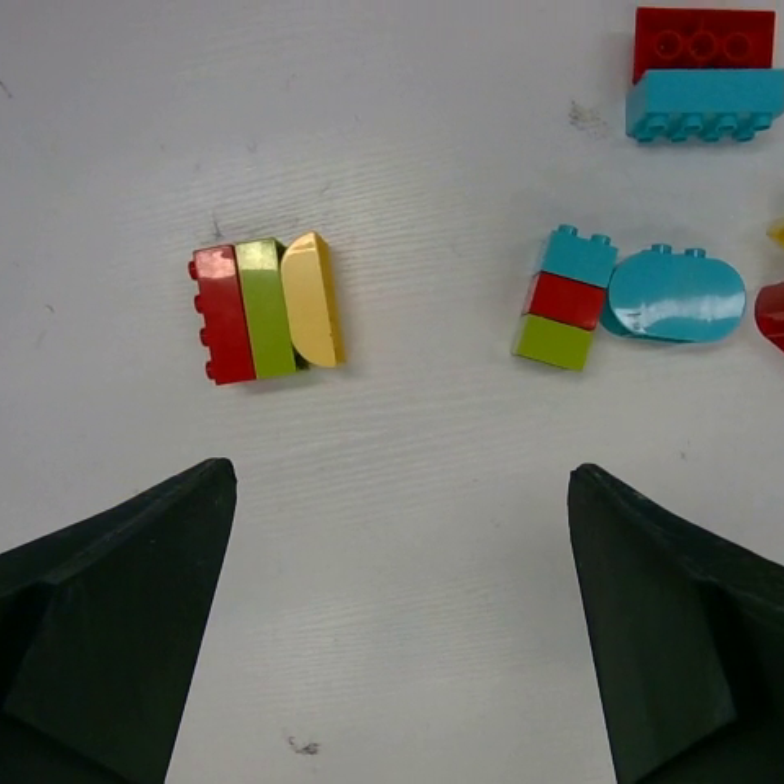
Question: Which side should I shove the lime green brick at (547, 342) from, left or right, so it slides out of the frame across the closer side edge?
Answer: left

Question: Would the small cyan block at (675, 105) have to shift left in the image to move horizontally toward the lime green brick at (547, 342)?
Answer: yes

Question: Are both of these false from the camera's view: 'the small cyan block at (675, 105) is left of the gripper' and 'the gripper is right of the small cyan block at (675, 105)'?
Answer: yes

